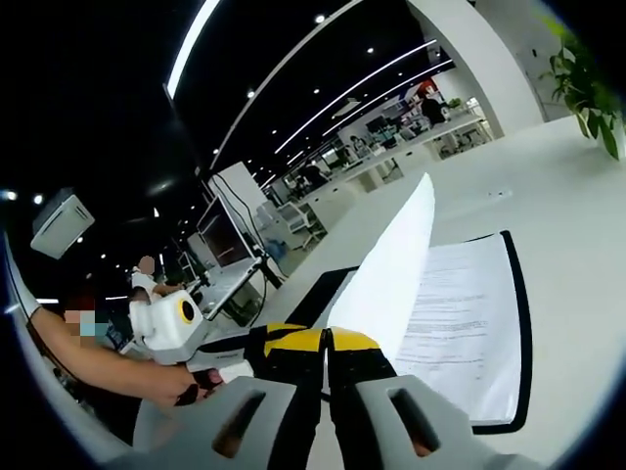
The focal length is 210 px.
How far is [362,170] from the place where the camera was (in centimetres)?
258.8

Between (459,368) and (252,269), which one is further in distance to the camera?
(252,269)

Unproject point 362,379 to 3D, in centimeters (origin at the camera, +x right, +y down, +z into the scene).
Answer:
(1.5, 5.0, 6.1)

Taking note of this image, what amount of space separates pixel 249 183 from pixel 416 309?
4.897 m

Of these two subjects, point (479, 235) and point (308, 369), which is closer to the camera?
point (308, 369)

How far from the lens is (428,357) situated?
0.611 feet

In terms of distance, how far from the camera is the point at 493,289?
0.197 meters

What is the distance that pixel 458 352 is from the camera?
0.166 m

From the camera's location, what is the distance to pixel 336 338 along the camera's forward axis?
0.093 m

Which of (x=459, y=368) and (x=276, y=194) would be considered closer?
(x=459, y=368)

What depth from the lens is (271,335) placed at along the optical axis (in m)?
0.207

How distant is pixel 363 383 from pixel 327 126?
21.540 ft

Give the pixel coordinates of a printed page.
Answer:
[396, 256]

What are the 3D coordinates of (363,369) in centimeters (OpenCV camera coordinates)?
(1.6, 5.0, 6.7)

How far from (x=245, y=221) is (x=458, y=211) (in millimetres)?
4248

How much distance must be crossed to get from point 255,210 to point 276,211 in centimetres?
102.0

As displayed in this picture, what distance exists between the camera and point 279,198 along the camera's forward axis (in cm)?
533.4

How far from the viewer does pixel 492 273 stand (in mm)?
218
